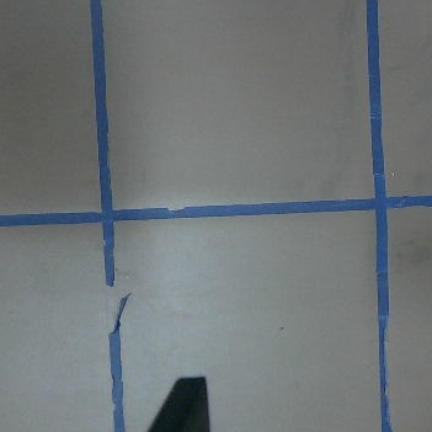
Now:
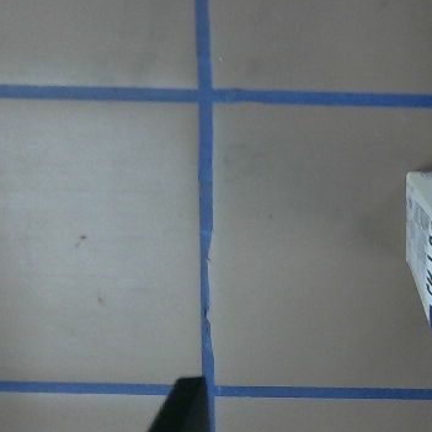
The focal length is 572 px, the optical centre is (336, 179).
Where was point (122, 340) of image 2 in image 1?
[312, 419]
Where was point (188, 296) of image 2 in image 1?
[369, 374]
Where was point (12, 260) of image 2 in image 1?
[221, 352]
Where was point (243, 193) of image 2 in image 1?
[412, 282]
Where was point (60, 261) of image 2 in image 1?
[261, 351]
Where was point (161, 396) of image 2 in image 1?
out of view
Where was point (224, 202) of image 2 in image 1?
[397, 290]
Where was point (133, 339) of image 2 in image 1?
[321, 417]
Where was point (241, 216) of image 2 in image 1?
[412, 301]
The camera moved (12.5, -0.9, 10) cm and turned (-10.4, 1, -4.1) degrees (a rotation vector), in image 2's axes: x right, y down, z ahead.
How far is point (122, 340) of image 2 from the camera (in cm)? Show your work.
Same point in image 1: (312, 419)
Lens distortion: small
With the camera's turn undone = (312, 419) rotated by (10.4, -1, 4.1) degrees = (291, 302)
Parallax in x = 291 - 122 = 169 px
Pixels from centre = 291 - 336 = -45 px
Depth = (focal length * move right - pixels from centre * move ahead) / parallax = (572 * 12.5 - (-45) * 10) / 169 = (7150 - (-450)) / 169 = 7600 / 169 = 45.0 cm
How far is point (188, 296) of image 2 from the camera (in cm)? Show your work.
Same point in image 1: (369, 374)
Lens distortion: small
With the camera's turn undone = (369, 374) rotated by (10.4, -1, 4.1) degrees = (348, 265)
Parallax in x = 348 - 188 = 160 px
Pixels from centre = 348 - 336 = 12 px
Depth = (focal length * move right - pixels from centre * move ahead) / parallax = (572 * 12.5 - 12 * 10) / 160 = (7150 - 120) / 160 = 7030 / 160 = 43.9 cm
